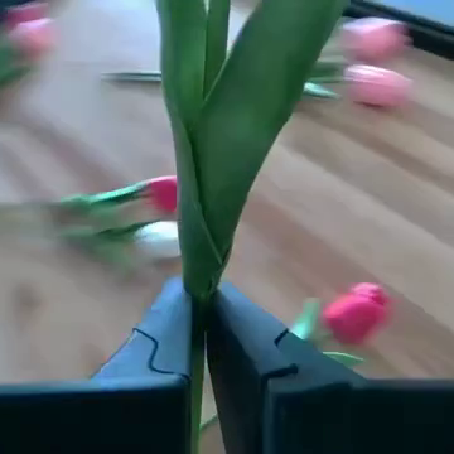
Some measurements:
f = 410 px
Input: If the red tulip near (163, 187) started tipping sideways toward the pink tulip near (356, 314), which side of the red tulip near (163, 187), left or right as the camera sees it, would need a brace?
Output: Right.
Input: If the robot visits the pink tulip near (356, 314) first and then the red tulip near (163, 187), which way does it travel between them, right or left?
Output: Left.
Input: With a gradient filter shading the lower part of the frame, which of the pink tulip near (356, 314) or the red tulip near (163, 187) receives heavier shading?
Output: The pink tulip.
